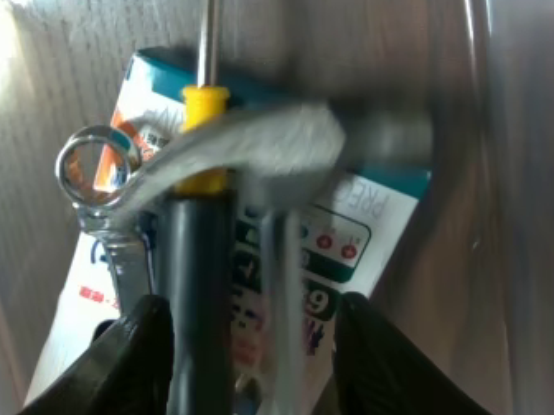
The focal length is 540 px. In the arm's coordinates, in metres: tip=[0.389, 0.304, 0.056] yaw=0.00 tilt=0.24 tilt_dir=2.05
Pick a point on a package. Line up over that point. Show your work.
Package: pixel (353, 223)
Where the gripper would land: (256, 271)
Gap right in the picture ≈ 0.021 m
Gap up in the picture ≈ 0.012 m
Picture right, in the arm's axes = (cos(yaw), sin(yaw)) = (cos(0.00), sin(0.00)) = (1.000, 0.000)
Picture up, in the arm's axes = (-sin(yaw), cos(yaw)) = (0.000, 1.000)
Move = gap right * picture right + gap up * picture up = 0.021 * (1.000, 0.000) + 0.012 * (0.000, 1.000) = (0.021, 0.012) m
Target = tip + move = (0.389, 0.304) + (0.021, 0.012) = (0.410, 0.316) m
Distance to move = sqrt(0.021^2 + 0.012^2) = 0.024 m
Already lined up (within 0.02 m)? 0.024 >= 0.02, so no
